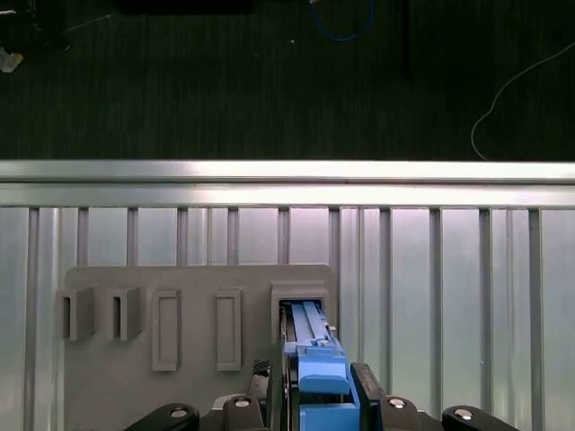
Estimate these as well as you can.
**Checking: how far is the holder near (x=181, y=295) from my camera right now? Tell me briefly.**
Roughly 26.5 cm.

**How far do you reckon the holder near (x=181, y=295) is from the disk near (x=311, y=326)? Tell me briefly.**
Straight line: 12.7 cm.

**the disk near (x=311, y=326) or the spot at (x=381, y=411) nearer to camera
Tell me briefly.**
the spot at (x=381, y=411)

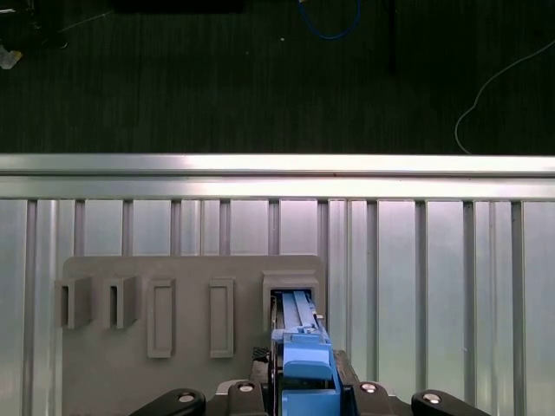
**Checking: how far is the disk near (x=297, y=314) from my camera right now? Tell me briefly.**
Roughly 18.4 cm.

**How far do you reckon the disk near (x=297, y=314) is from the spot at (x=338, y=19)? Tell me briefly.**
Straight line: 117.8 cm.

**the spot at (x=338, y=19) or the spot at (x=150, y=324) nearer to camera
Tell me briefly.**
the spot at (x=150, y=324)

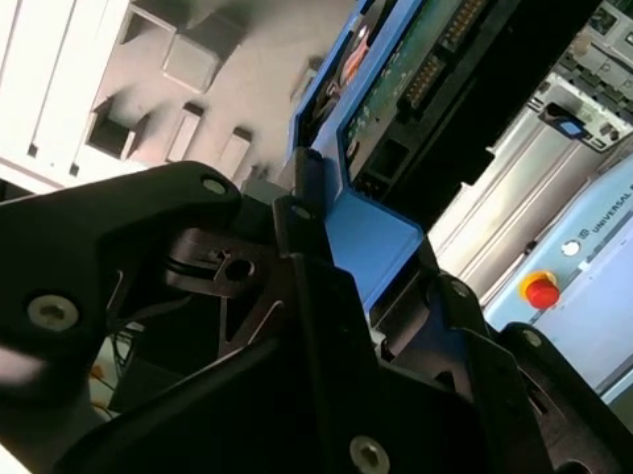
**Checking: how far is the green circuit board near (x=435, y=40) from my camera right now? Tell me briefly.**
Roughly 12.2 cm.

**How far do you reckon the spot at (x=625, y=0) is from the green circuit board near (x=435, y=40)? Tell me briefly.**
Straight line: 37.9 cm.

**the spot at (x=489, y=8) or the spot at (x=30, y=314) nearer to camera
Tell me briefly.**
the spot at (x=30, y=314)

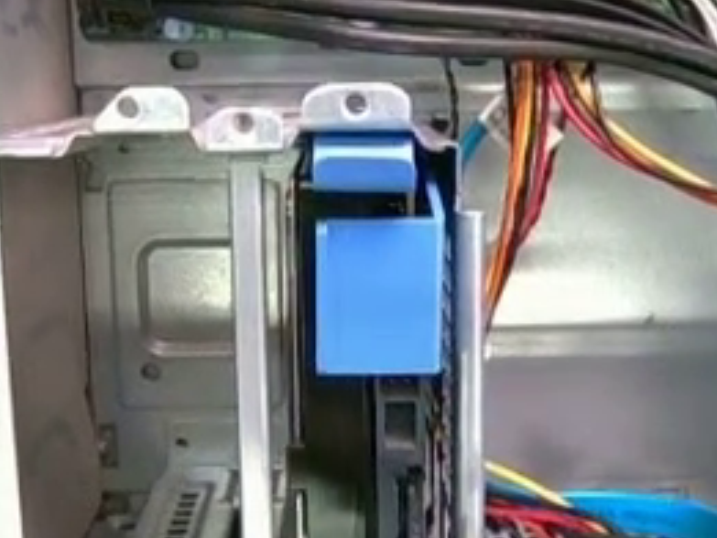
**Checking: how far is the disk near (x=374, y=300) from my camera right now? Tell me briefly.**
Roughly 17.8 cm.

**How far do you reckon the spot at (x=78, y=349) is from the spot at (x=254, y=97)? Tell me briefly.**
Straight line: 9.0 cm.

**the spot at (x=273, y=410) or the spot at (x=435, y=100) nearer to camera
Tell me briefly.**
the spot at (x=273, y=410)

